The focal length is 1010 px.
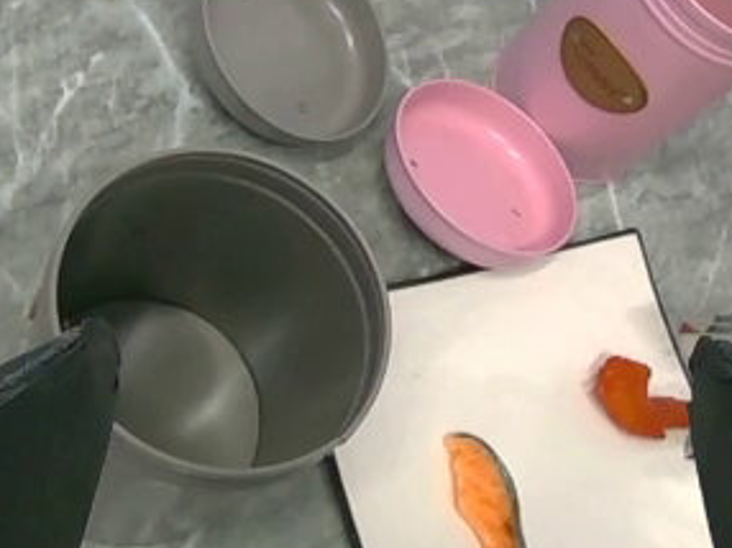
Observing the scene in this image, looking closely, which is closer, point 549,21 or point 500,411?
point 500,411

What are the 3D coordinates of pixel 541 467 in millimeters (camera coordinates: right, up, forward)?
(87, -95, 493)

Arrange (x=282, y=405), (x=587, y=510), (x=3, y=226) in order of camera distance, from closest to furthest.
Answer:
(x=282, y=405) → (x=3, y=226) → (x=587, y=510)

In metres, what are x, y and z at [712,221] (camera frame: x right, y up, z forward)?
(0.218, 0.033, 0.613)

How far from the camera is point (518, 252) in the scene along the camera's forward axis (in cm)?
49.5

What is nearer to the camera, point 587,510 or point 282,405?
point 282,405

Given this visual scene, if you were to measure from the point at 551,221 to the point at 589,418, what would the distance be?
107mm

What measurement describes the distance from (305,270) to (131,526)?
0.393 ft

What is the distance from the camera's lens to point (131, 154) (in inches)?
19.01

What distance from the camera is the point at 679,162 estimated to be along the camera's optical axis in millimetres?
620

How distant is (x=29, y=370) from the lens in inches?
5.03

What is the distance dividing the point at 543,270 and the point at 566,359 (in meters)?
0.049

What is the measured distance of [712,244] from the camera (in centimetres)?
60.6

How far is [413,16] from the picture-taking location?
579mm

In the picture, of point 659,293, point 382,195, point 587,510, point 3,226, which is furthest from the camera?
point 659,293

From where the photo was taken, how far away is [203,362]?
0.455 metres

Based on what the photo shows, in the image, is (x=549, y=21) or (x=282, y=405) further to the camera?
(x=549, y=21)

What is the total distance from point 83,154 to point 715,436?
0.392m

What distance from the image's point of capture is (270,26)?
1.720 feet

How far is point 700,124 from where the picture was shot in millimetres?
640

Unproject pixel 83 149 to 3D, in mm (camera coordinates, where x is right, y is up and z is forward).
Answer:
(-131, 58, 474)

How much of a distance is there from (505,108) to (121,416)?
0.865ft

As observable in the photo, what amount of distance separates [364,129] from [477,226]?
80 mm
